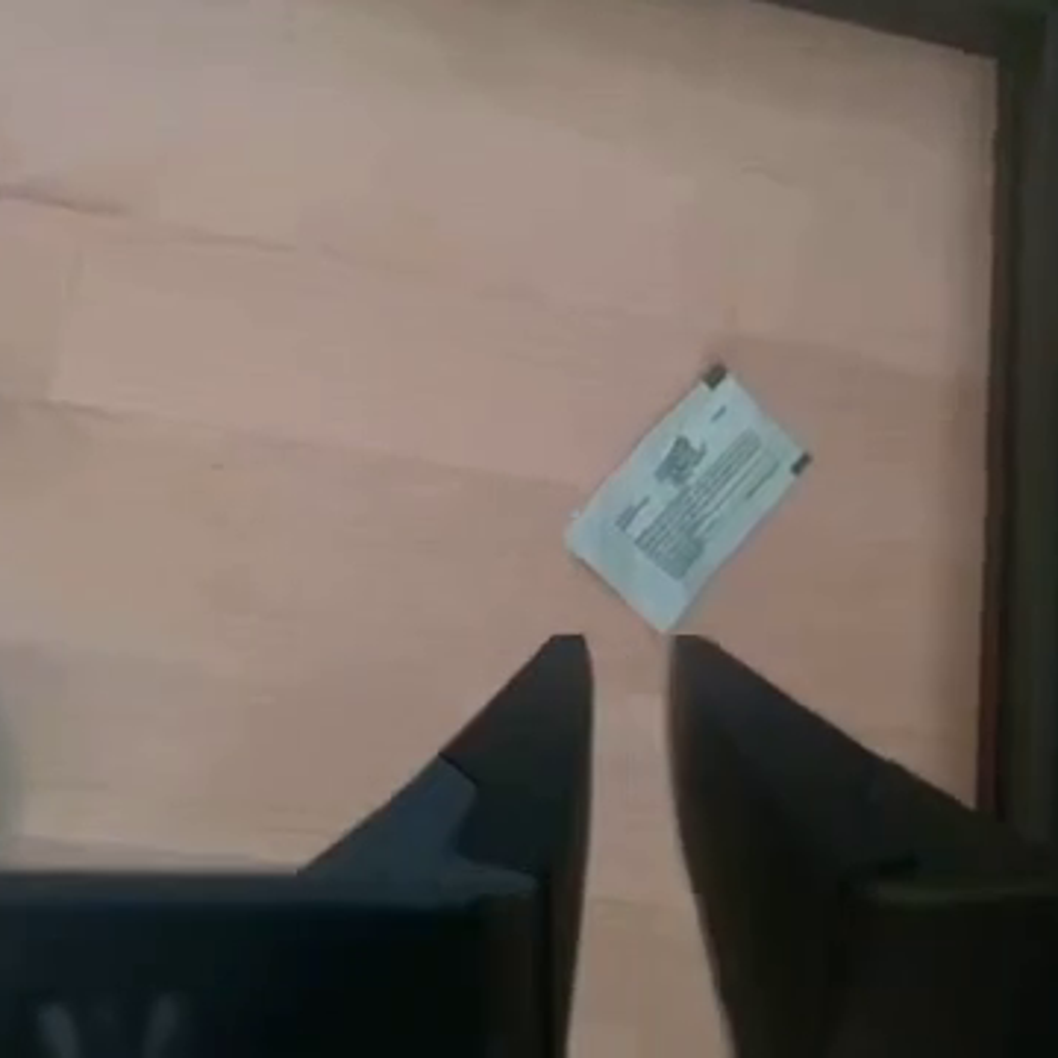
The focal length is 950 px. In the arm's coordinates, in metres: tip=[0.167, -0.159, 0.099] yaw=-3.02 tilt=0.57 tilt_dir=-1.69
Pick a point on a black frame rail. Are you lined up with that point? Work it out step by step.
Black frame rail: pixel (1050, 442)
Spot straight below the gripper: (500, 704)
Error right in the image ≈ 0.143 m
Error up in the image ≈ 0.067 m
Image right, in the arm's axes = (cos(yaw), sin(yaw)) = (cos(-3.02), sin(-3.02)) = (-0.993, -0.121)
Image up, in the arm's axes = (-sin(yaw), cos(yaw)) = (0.121, -0.993)
Move = error right · image right + error up · image up = 0.143 · (-0.993, -0.121) + 0.067 · (0.121, -0.993) = (-0.134, -0.084) m
New position = tip + move = (0.167, -0.159) + (-0.134, -0.084) = (0.033, -0.243) m
Length of the move = √((-0.134)² + (-0.084)²) = 0.158 m
Lined up (within 0.02 m)? 0.158 ≥ 0.02, so no
